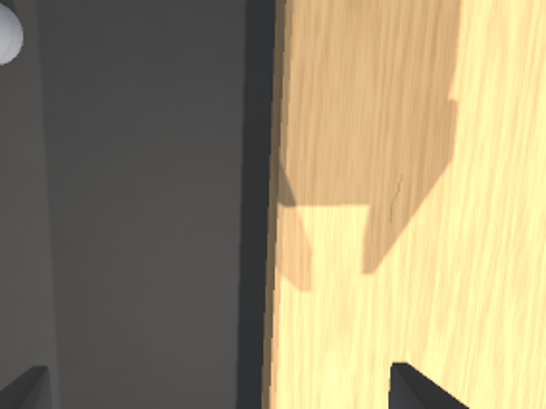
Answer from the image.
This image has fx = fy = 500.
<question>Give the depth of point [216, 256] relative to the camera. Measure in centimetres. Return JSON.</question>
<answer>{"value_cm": 81.7}</answer>
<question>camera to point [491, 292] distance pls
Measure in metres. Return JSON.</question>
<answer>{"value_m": 0.187}</answer>
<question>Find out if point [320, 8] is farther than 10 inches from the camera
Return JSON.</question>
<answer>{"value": false}</answer>
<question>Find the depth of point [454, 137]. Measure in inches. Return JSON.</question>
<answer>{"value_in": 6.9}</answer>
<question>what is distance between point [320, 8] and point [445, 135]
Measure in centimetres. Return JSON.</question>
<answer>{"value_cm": 5.9}</answer>
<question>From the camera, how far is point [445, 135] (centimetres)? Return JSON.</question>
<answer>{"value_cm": 17.4}</answer>
